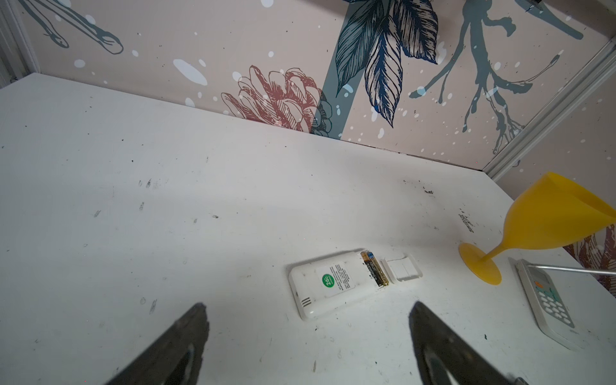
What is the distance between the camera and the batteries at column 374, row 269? About 286 mm.
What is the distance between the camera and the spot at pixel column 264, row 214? About 311 mm.
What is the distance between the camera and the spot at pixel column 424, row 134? About 632 mm.
